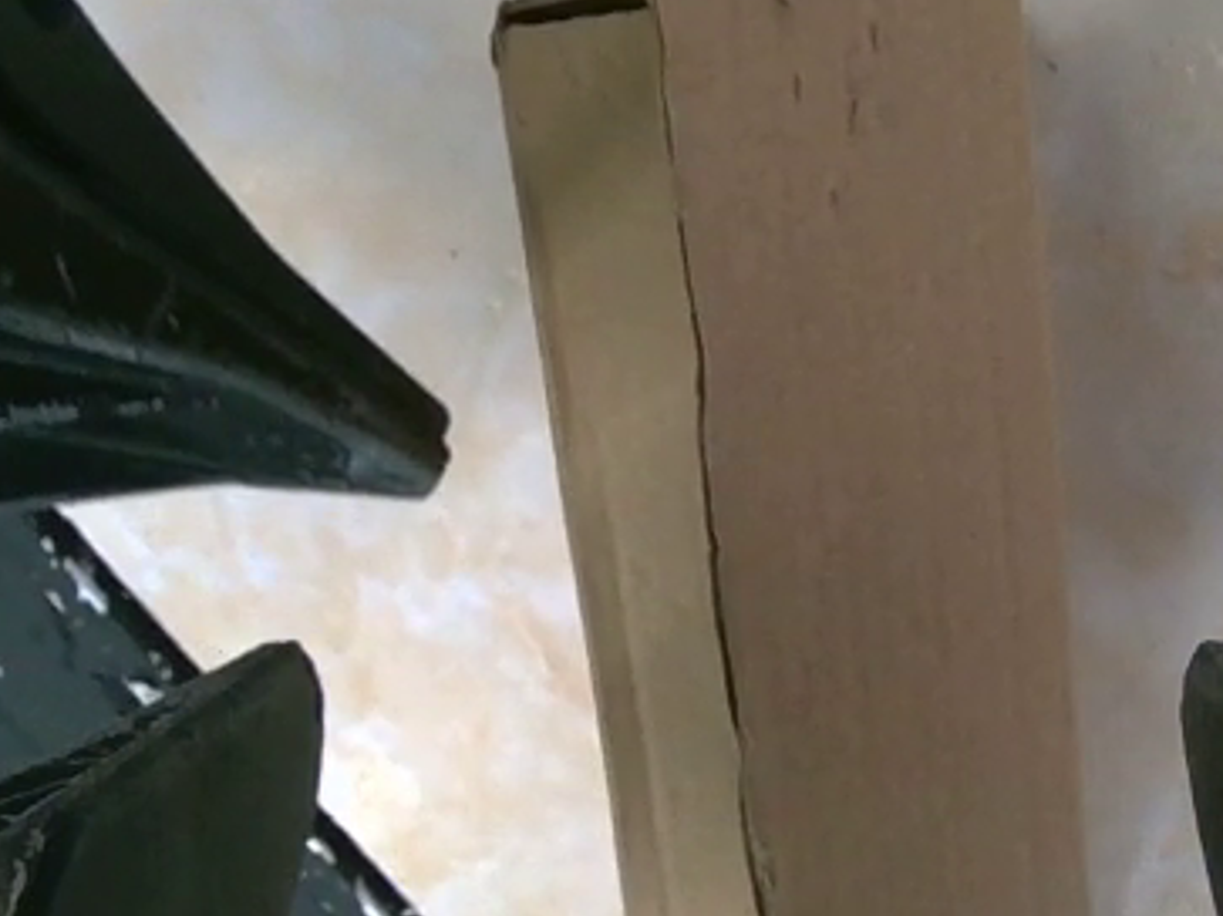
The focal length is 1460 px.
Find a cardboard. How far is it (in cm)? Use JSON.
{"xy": [763, 95], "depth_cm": 13.6}
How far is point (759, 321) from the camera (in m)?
0.139
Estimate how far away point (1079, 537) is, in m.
0.258
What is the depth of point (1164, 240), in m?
0.245
